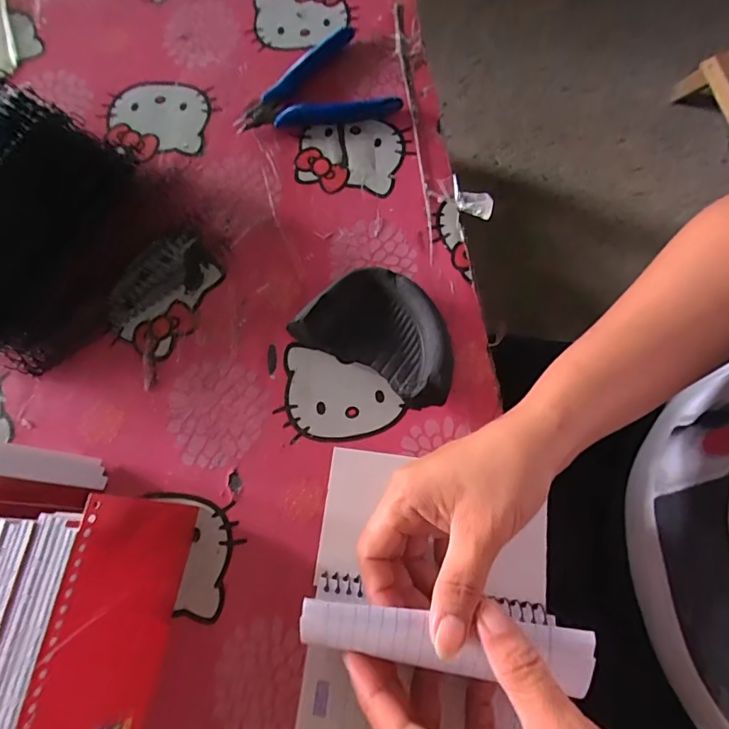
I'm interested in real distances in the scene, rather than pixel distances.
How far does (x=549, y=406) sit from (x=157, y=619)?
245 mm

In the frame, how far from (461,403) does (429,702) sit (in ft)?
0.537

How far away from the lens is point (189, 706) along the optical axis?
26.3 cm

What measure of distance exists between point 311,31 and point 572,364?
345mm

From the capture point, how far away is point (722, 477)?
28.8 centimetres

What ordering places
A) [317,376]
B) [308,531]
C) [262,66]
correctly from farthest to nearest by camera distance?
[262,66]
[317,376]
[308,531]

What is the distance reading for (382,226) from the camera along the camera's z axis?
0.350 meters

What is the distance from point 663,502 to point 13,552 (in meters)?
0.360

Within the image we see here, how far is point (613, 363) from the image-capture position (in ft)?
0.827

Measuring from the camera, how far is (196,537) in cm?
28.9

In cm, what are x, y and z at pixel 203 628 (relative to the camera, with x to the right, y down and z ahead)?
(-9.1, 14.9, 27.6)

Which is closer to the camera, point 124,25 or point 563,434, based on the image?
point 563,434

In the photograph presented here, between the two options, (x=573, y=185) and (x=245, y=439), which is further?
(x=573, y=185)

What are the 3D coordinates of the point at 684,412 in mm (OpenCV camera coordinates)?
(221, 33, 336)

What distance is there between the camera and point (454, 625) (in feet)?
0.689

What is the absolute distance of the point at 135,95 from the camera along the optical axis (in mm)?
384

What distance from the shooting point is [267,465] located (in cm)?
30.2

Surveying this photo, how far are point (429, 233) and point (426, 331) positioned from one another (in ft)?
0.279

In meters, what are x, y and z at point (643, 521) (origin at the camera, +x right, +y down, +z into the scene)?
(0.186, 0.105, 0.325)

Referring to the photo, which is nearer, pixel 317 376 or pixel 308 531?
pixel 308 531

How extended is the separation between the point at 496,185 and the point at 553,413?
1.269 metres

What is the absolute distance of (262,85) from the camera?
379mm

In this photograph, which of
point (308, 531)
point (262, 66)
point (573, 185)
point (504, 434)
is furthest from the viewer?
point (573, 185)
